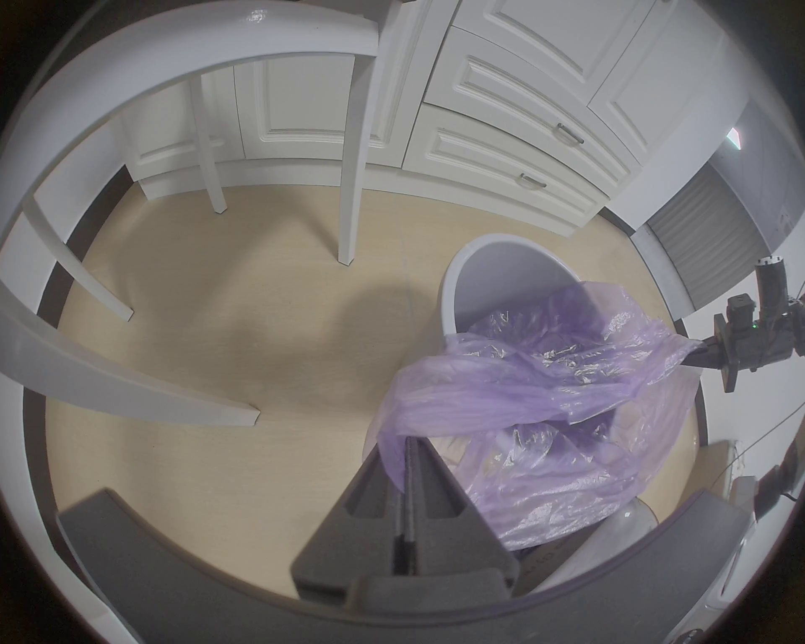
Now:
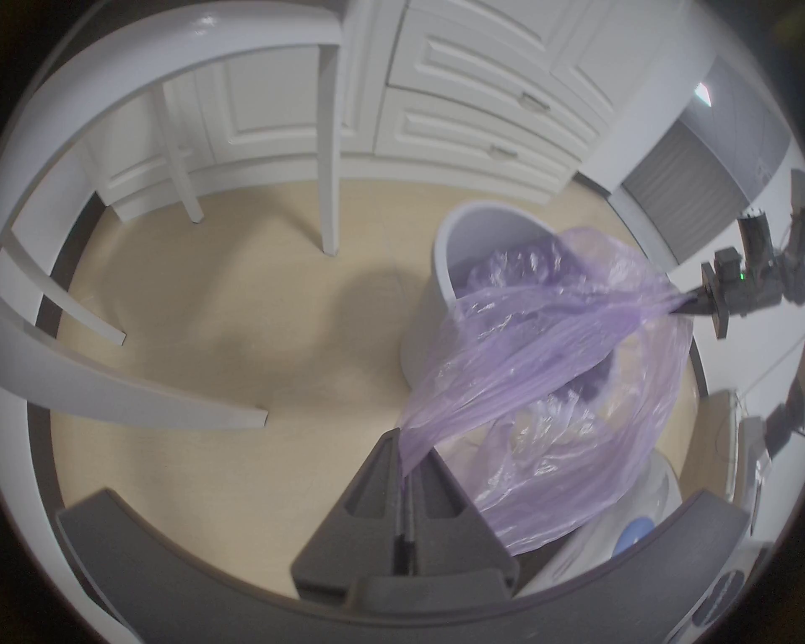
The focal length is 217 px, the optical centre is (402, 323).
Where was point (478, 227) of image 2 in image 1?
[494, 259]
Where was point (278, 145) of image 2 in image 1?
[308, 148]
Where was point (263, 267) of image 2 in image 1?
[277, 267]
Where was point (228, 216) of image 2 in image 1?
[251, 211]
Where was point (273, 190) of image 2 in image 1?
[298, 191]
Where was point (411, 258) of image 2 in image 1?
[425, 278]
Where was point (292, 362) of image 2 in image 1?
[291, 366]
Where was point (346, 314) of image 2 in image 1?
[352, 326]
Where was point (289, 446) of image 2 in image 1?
[275, 448]
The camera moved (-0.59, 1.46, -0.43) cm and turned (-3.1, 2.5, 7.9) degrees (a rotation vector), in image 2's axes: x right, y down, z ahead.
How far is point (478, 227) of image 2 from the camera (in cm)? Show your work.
In image 1: (494, 259)
Lens distortion: too large to triangulate
Depth ≈ 22.9 cm
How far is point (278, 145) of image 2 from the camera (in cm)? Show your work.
In image 1: (308, 148)
Lens distortion: too large to triangulate
Depth ≈ 37.8 cm
